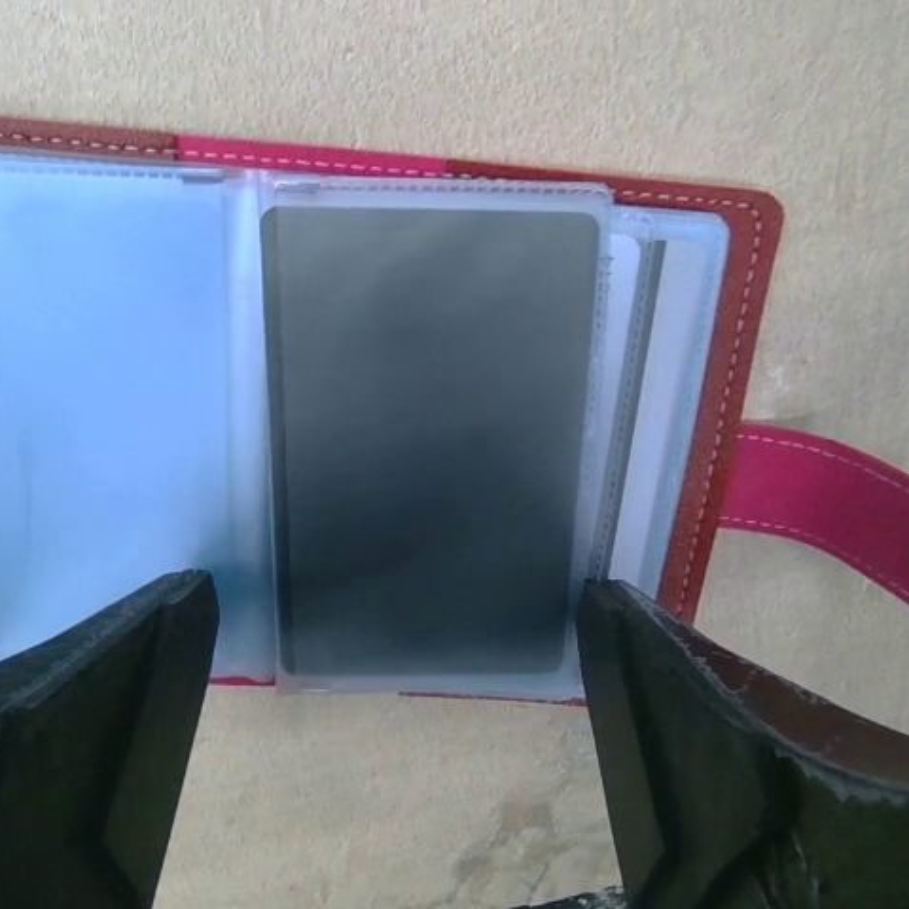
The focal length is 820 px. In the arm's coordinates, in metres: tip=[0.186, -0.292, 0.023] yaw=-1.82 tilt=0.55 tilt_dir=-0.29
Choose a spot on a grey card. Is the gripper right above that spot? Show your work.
Grey card: pixel (428, 303)
Where the gripper would land: (396, 587)
Gap right in the picture: about 0.005 m
Gap up in the picture: about 0.052 m
Picture right, in the arm's axes = (cos(yaw), sin(yaw)) = (cos(-1.82), sin(-1.82)) = (-0.247, -0.969)
Picture up, in the arm's axes = (-sin(yaw), cos(yaw)) = (0.969, -0.247)
Move = gap right * picture right + gap up * picture up = 0.005 * (-0.247, -0.969) + 0.052 * (0.969, -0.247) = (0.049, -0.018) m
Goal = tip + move = (0.186, -0.292) + (0.049, -0.018) = (0.235, -0.310) m
Length of the move = sqrt(0.049^2 + (-0.018)^2) = 0.052 m
Lined up (within 0.02 m)? 0.052 >= 0.02, so no
